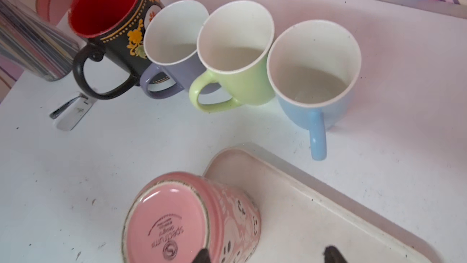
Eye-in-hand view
Input: If each half of the frame held a separate inventory, which half's inventory, left or right, would be missing the handle at (92,51)?
Output: Right
Input: If the image is turned a quarter turn counterclockwise, does the handle at (92,51) end up lower or higher than the pink mug at (189,212)?
Output: Lower
Input: If pixel rows were numbered from the bottom of the photo upward, which of the handle at (92,51) or the pink mug at (189,212) would sit on a lower-numbered row?
Output: The pink mug
Input: With image rows numbered from the top starting at zero, is the row number of the handle at (92,51) larger than that of the pink mug at (189,212)?
Output: No
